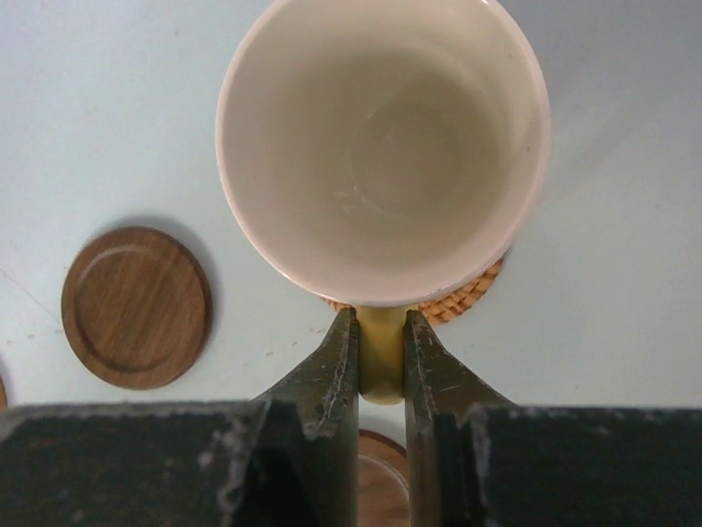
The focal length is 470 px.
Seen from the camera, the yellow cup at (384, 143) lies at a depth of 157mm.
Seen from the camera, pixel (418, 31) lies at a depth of 127mm.
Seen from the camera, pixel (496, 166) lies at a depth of 131mm.
